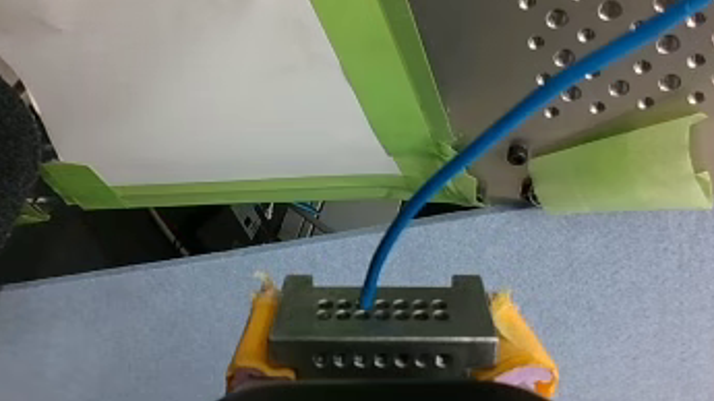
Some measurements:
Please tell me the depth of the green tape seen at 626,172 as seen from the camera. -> 300 mm
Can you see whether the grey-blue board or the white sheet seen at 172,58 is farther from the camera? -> The grey-blue board
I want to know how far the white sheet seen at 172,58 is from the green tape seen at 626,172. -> 243 mm
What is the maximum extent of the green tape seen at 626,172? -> 74 mm
